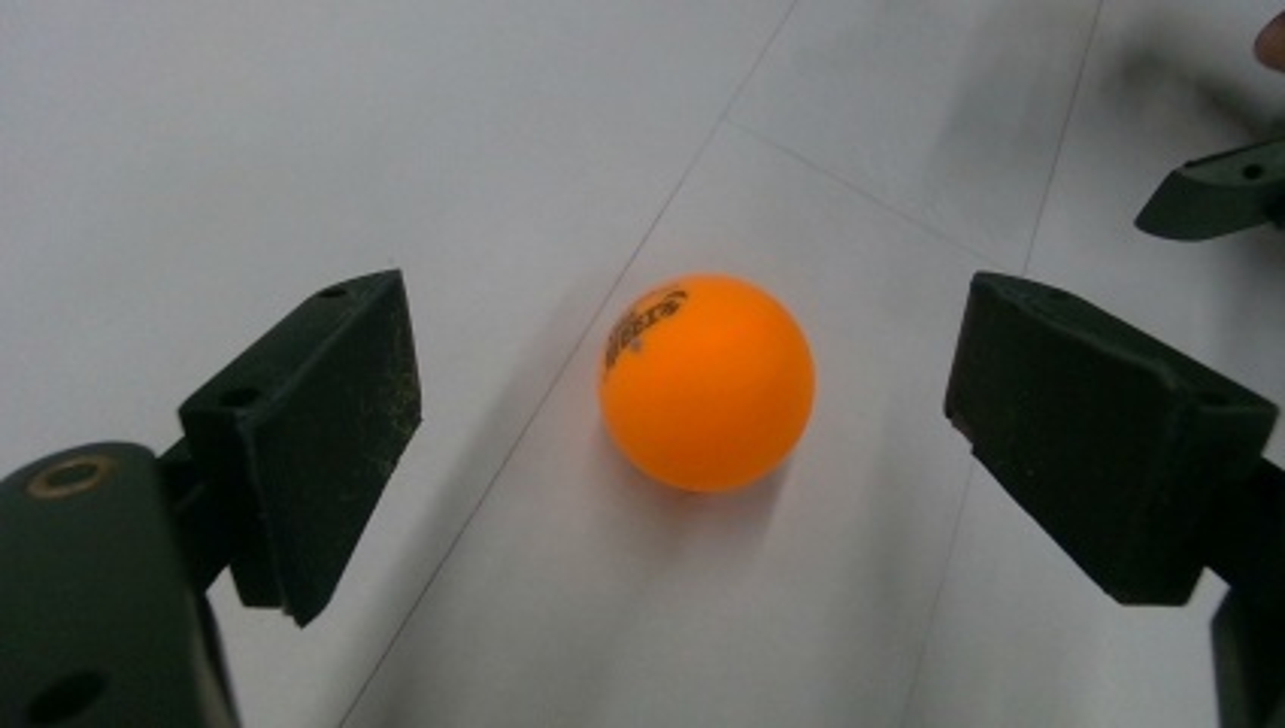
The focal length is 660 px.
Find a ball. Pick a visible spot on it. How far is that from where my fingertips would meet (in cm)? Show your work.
Where the fingertips would meet: pixel (671, 336), depth ≈ 10.8 cm
Ball: pixel (707, 380), depth ≈ 10.6 cm
Forward = object depth - fingertip depth = 10.6 - 10.8 = -0.2 cm
Right of the fingertips ≈ 0.6 cm
Down from the fingertips ≈ 0.7 cm
Total distance = √(forward² + right² + down²) = √((-0.2)² + 0.6² + 0.7²) = 0.9 cm
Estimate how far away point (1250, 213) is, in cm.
13.2
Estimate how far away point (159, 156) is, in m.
0.144
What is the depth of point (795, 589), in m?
0.132
